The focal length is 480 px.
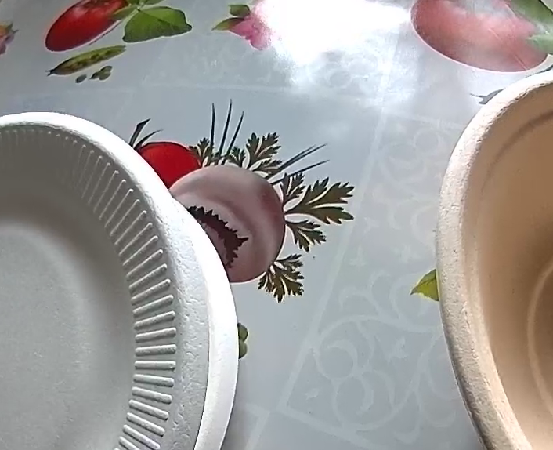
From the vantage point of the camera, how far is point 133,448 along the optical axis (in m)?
0.11

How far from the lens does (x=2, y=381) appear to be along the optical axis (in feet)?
0.44

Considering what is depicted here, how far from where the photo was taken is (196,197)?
0.19 m

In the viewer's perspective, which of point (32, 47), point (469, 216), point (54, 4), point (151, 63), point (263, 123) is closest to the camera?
point (469, 216)

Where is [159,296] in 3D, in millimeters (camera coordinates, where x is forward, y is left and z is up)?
(125, 31, -19)

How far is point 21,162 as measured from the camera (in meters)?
0.15

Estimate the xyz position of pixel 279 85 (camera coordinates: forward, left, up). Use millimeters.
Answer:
(215, -4, 64)

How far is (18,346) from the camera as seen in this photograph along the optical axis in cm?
13.8

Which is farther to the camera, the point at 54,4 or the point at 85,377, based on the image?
the point at 54,4

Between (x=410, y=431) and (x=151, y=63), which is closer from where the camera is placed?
(x=410, y=431)

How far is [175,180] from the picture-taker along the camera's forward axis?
199 millimetres

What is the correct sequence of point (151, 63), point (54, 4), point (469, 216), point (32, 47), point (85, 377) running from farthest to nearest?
point (54, 4), point (32, 47), point (151, 63), point (85, 377), point (469, 216)

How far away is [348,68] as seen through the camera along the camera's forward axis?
8.31 inches

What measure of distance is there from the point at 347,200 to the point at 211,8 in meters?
0.16

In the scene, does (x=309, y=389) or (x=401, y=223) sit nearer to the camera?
(x=309, y=389)

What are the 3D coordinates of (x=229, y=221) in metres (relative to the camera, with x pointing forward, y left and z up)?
(0.182, 0.018, 0.001)

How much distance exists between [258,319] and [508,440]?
9.6 cm

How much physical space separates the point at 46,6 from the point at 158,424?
1.186ft

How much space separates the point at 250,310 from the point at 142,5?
0.23m

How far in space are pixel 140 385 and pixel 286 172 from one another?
0.10 meters

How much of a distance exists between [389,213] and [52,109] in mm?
196

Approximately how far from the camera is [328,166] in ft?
0.61

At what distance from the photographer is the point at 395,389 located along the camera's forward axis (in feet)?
0.45
